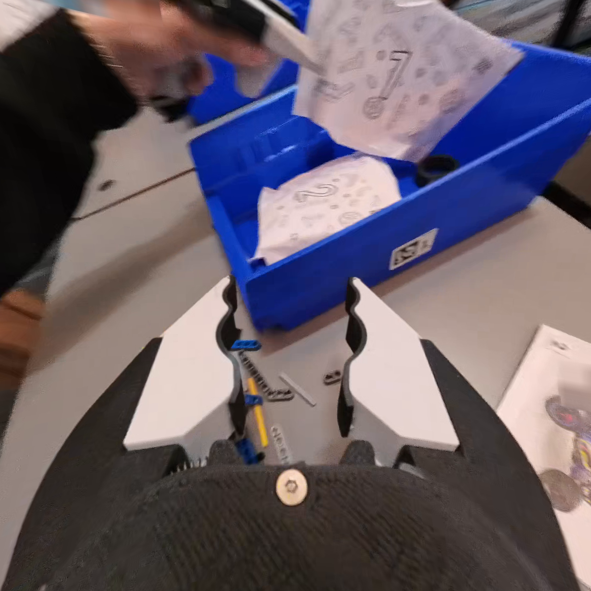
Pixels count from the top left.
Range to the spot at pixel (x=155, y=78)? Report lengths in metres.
~0.226 m
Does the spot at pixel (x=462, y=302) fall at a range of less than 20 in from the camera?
yes
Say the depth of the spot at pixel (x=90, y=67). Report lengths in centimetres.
~20.5 cm
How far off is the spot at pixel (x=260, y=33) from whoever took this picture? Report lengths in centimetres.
~20.7 cm
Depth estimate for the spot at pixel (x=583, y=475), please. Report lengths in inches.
~6.1 in
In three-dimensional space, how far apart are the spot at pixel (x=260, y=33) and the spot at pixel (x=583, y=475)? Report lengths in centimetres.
~36.3 cm
